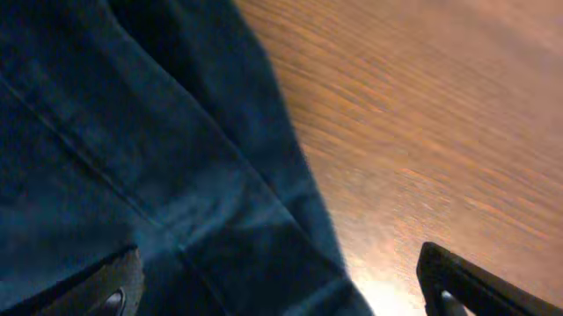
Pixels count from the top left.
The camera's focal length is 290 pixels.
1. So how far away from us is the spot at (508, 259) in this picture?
6.7 in
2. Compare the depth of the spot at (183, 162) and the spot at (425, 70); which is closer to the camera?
the spot at (183, 162)
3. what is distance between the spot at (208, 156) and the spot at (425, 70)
4.7 in
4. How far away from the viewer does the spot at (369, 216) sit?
5.8 in
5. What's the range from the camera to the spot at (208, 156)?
5.0 in
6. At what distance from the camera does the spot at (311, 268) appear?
5.5 in
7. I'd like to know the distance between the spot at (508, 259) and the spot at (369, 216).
3.8 in
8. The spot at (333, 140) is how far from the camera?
5.6 in
